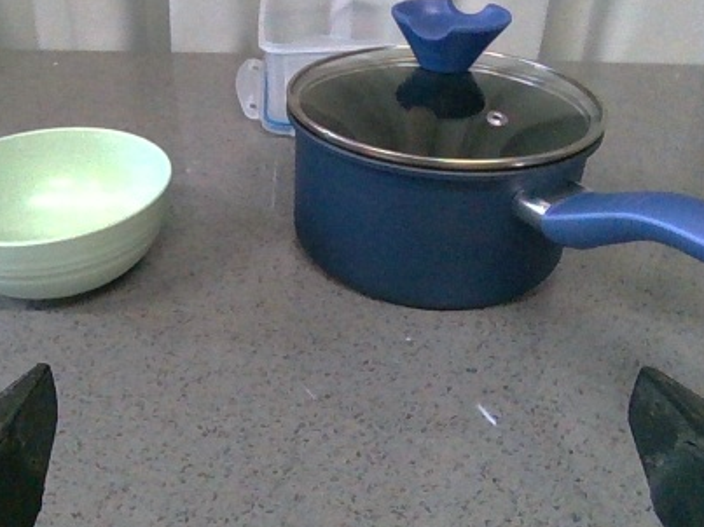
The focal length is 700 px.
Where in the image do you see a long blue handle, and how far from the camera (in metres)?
(692,241), 0.276 metres

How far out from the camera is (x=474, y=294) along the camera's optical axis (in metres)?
0.372

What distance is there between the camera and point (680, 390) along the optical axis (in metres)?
0.099

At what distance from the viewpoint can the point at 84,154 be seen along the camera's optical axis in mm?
415

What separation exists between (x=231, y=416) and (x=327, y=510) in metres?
0.062

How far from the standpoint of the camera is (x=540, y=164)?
1.089ft

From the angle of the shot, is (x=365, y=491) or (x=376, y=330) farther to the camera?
(x=376, y=330)

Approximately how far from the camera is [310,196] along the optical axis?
15.02 inches

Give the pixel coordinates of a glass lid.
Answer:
(444,130)

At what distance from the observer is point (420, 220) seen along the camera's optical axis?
343mm

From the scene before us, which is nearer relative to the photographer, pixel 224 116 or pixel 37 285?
pixel 37 285

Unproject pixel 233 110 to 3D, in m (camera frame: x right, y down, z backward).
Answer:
(-0.105, -0.135, -0.600)

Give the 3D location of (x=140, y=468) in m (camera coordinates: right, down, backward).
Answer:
(-0.085, 0.083, -0.277)

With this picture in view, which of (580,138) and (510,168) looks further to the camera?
(580,138)

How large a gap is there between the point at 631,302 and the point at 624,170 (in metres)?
0.182

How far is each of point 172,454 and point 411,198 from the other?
159 mm

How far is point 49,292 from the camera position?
33.5 cm

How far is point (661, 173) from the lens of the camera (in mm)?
542

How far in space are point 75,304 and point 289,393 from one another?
131 mm
